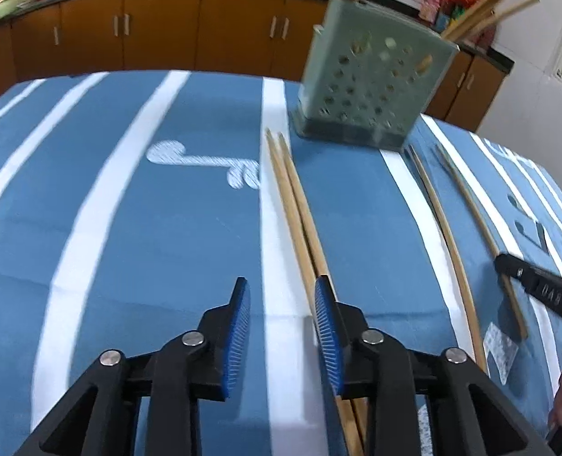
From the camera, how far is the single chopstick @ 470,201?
26.2 cm
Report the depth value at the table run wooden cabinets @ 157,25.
94.0 cm
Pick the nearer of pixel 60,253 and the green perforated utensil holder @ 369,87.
Pixel 60,253
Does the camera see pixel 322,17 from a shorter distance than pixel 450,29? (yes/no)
No
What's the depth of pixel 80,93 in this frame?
26.0 cm
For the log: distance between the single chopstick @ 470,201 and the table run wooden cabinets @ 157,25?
136.8 cm
